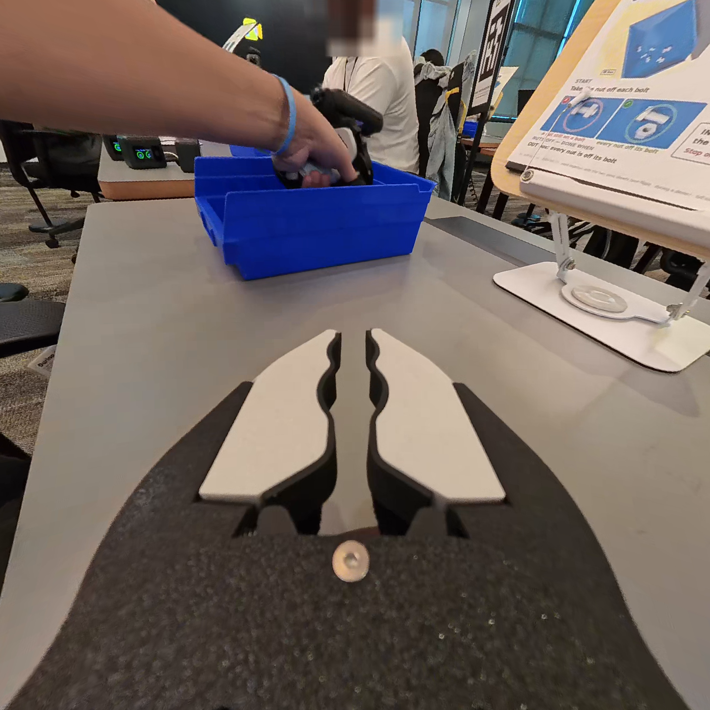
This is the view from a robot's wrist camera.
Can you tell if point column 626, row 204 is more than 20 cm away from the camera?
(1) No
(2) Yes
2
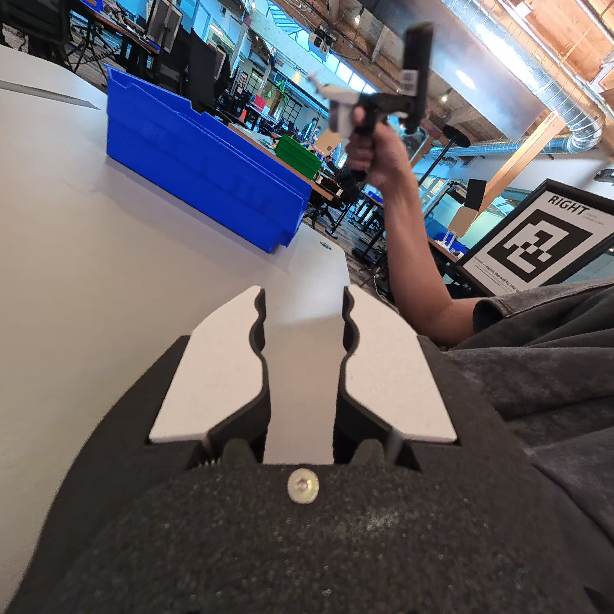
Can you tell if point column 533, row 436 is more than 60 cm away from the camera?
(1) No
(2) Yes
1
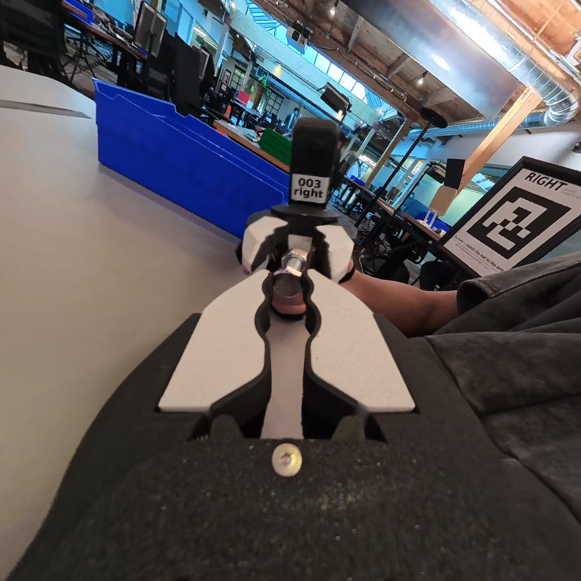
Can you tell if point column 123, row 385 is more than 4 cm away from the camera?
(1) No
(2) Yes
2
